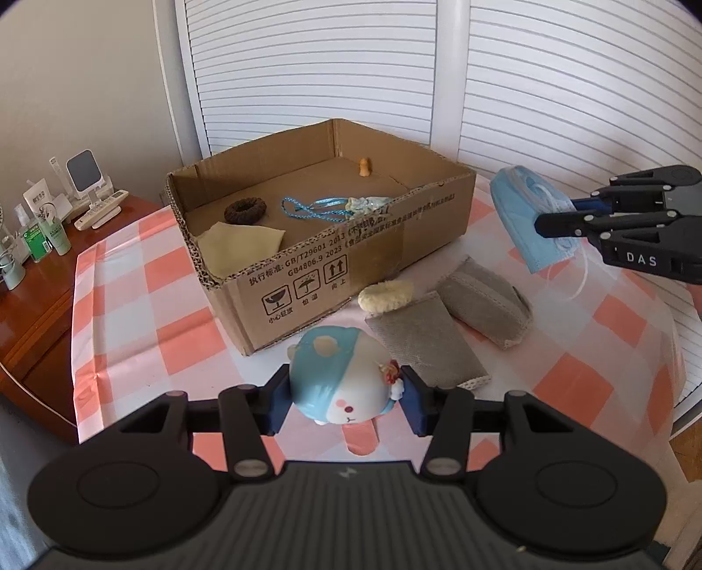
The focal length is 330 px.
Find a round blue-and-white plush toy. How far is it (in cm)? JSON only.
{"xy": [345, 379], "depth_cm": 11.6}
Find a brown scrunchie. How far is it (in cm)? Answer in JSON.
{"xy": [247, 210], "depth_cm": 32.4}
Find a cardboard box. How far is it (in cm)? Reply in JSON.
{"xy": [325, 262], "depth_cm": 22.0}
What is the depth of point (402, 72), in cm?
46.3
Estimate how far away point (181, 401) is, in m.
0.08
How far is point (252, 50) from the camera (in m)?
0.57
